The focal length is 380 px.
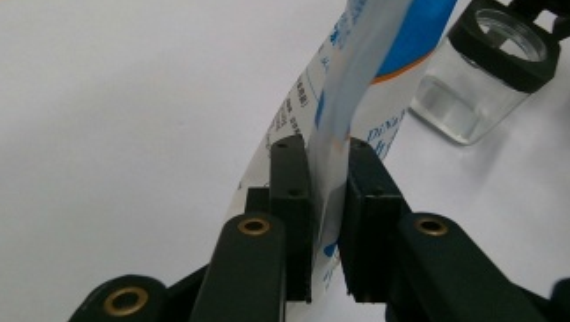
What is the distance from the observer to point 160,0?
1.024ft

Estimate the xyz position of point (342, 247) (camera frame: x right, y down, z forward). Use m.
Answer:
(0.013, 0.020, 0.090)

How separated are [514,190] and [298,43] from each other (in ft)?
0.696

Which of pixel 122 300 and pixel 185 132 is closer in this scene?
pixel 122 300

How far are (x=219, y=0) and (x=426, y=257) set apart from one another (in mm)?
321

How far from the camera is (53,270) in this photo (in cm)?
17.7

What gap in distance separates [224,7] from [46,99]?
0.166 meters

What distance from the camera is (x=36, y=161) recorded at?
205mm

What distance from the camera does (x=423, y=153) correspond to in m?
0.295

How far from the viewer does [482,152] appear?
31.7 cm

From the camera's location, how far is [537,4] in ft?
0.962

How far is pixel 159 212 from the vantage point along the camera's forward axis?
0.208m

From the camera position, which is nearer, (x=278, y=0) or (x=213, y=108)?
(x=213, y=108)

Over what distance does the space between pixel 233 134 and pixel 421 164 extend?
5.60 inches

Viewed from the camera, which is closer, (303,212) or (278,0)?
(303,212)

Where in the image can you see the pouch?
[400,4]

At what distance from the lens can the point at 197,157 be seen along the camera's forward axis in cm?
23.6

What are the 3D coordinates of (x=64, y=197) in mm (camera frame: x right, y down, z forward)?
(-116, 19, 198)
